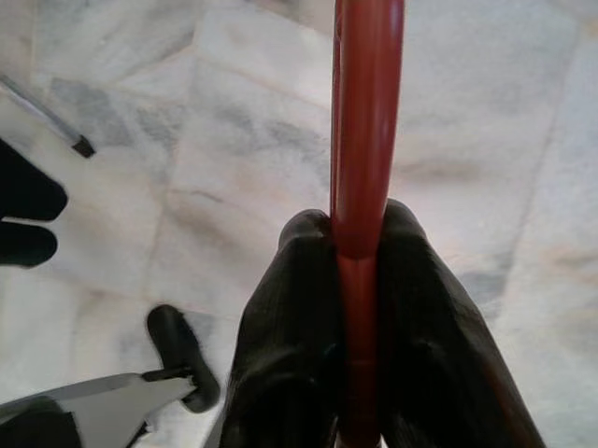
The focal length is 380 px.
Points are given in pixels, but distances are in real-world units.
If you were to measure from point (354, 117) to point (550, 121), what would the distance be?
2.377ft

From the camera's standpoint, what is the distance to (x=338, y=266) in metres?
0.068

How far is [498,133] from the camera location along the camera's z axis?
640mm

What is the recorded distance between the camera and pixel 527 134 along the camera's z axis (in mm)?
638

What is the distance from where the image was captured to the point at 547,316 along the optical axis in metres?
0.623

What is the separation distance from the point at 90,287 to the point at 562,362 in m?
0.817

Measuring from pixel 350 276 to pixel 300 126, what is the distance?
611 mm

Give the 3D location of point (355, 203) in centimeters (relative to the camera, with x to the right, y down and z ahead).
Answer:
(1.0, -0.3, 6.5)

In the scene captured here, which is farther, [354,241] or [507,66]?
[507,66]

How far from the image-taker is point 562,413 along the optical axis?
61.8 centimetres

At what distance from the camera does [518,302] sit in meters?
0.627

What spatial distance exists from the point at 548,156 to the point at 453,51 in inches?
9.43

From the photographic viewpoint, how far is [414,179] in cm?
64.5

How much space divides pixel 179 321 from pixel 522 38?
2.491ft

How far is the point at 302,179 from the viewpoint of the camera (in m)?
0.652

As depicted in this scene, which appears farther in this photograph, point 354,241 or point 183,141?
point 183,141

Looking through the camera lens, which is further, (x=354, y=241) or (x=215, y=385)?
(x=215, y=385)

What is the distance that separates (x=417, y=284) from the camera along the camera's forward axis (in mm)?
61

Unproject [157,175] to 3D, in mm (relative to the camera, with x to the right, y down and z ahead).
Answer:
(-254, -78, 671)

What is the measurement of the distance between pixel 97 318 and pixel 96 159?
287mm

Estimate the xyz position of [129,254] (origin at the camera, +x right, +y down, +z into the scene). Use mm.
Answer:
(-304, 61, 671)
